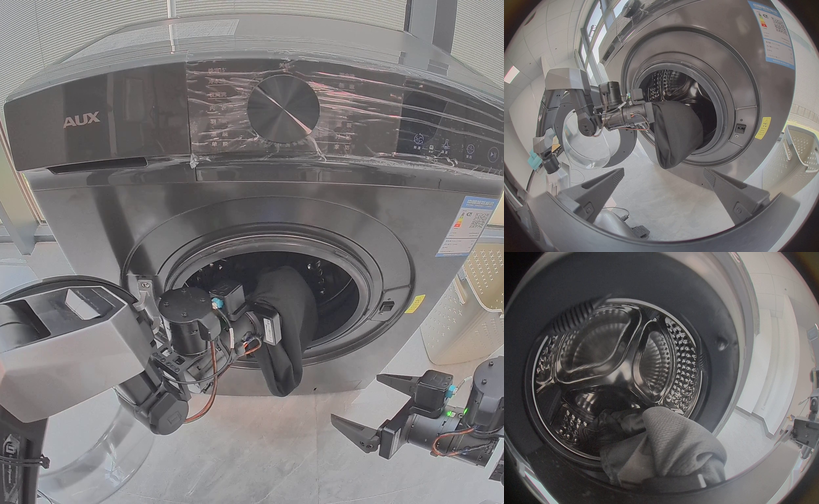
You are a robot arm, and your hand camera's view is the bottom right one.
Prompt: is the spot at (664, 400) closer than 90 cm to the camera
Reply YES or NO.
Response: YES

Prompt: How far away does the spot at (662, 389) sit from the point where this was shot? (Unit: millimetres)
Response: I'd say 417 mm.

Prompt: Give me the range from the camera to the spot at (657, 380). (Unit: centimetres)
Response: Depth: 40.2 cm.

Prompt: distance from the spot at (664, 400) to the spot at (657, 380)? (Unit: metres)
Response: Estimated: 0.104 m.

